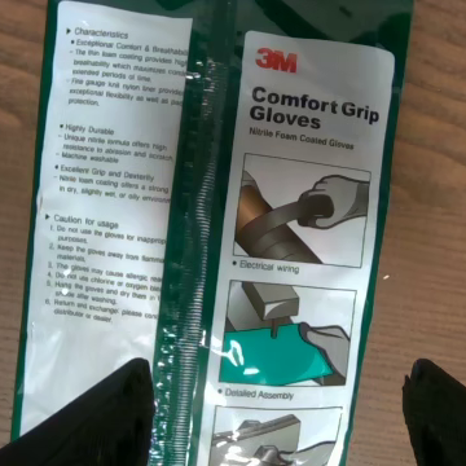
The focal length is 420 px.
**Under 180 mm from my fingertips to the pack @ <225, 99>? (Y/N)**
Y

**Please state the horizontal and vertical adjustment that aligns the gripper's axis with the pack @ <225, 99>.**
left: 19 mm and up: 48 mm

